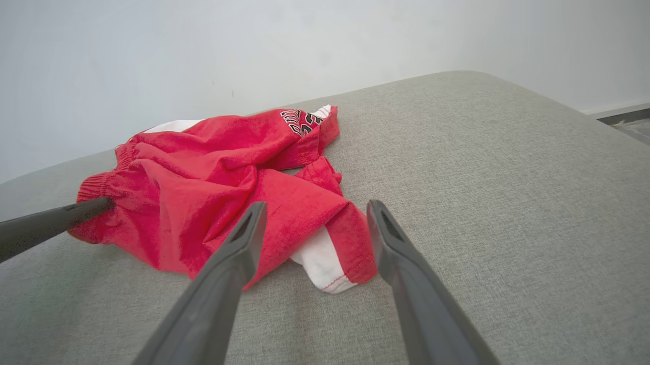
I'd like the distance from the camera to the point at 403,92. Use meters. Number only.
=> 0.385
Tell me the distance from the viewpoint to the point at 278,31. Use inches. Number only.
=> 21.2
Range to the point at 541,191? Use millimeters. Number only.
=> 192
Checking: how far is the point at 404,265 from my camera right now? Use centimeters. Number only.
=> 7.8
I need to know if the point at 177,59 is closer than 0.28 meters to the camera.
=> no
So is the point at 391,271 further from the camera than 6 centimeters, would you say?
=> yes
